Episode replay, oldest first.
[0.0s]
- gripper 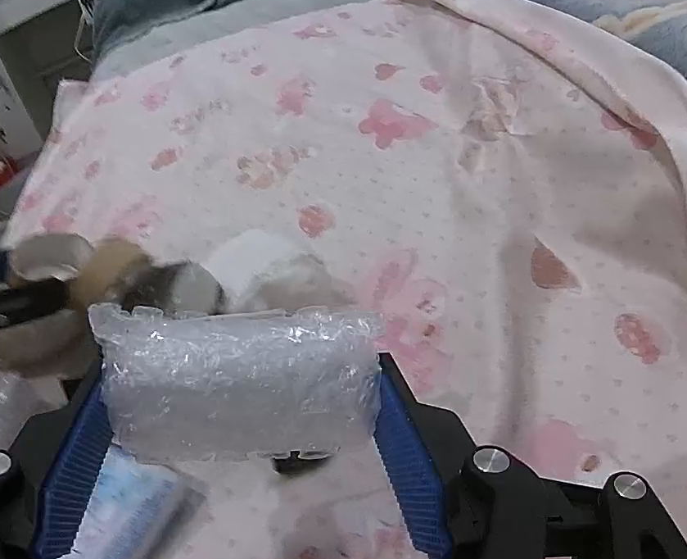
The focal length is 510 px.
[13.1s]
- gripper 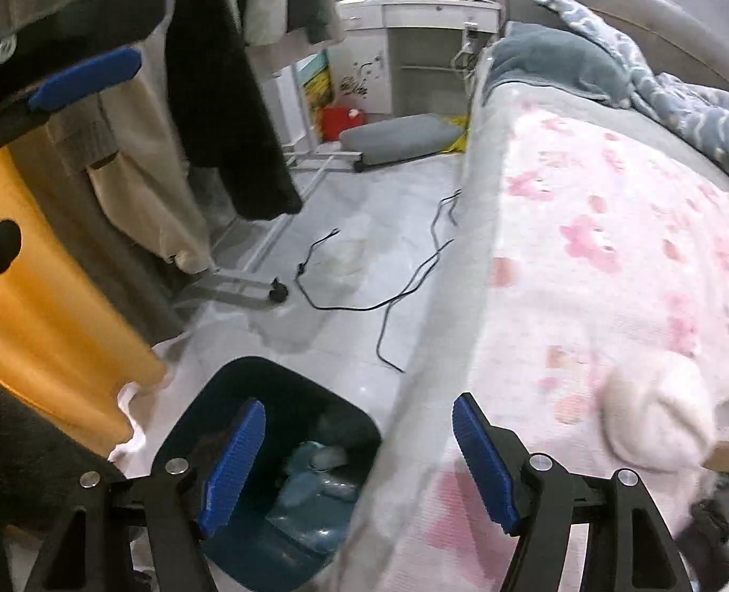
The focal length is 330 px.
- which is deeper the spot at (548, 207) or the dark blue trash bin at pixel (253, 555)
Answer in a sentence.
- The dark blue trash bin at pixel (253, 555) sits farther back.
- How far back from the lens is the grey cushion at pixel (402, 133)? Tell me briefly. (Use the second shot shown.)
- The depth is 46.2 inches.
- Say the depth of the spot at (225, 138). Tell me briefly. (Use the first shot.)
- The spot at (225, 138) sits about 15.1 inches away.
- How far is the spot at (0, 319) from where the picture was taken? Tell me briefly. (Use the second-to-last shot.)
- I'd say 6.7 inches.
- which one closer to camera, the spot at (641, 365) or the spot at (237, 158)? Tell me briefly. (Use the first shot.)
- The spot at (641, 365) is closest.
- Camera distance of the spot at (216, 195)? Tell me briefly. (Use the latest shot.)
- 27.9 inches from the camera.
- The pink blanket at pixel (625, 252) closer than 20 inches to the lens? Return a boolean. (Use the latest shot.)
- True
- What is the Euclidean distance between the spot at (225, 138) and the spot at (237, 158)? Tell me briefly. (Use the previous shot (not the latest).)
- That's roughly 1.6 inches.
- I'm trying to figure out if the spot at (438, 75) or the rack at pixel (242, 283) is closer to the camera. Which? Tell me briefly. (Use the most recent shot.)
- The rack at pixel (242, 283) is closer.
